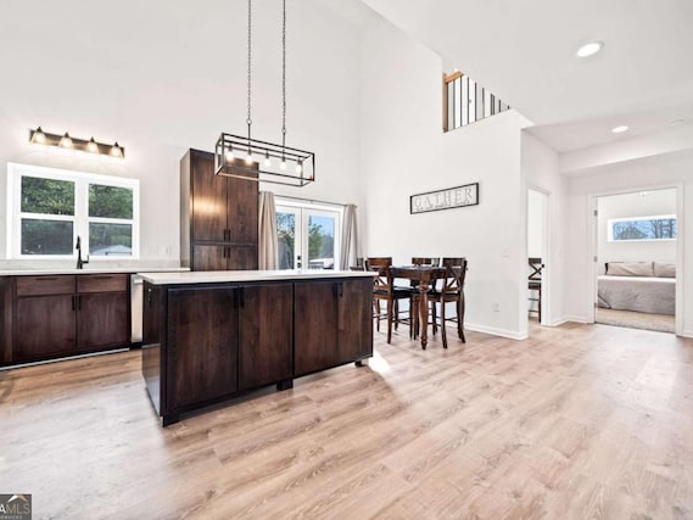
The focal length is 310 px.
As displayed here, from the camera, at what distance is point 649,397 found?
2306mm

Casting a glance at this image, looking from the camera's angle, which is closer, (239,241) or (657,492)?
(657,492)

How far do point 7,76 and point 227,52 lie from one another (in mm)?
2597

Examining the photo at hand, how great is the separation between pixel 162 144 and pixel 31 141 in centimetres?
128

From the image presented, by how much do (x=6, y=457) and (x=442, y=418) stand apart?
2.38 meters

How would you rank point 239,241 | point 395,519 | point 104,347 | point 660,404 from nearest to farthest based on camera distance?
point 395,519 → point 660,404 → point 104,347 → point 239,241

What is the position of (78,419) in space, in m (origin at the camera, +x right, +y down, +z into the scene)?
(-1.70, 1.01, 1.97)

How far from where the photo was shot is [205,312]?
202 centimetres

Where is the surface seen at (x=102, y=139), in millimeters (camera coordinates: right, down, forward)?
(-2954, -1459, 3768)

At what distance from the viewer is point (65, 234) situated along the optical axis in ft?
12.0

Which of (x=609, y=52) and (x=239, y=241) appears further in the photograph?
(x=239, y=241)

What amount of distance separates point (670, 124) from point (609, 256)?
458 centimetres

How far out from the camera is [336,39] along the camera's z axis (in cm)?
619

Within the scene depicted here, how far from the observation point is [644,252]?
694 centimetres

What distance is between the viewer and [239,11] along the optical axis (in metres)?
4.86

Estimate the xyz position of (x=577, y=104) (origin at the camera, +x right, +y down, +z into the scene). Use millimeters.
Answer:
(2428, -1640, 3330)

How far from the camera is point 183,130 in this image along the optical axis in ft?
14.2

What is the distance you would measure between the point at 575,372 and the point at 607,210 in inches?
260

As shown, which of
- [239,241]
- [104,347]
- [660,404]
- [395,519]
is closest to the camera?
[395,519]

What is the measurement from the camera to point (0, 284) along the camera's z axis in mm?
2805

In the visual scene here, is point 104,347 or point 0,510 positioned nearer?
point 0,510

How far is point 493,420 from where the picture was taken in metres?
1.98

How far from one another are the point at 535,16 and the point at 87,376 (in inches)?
175
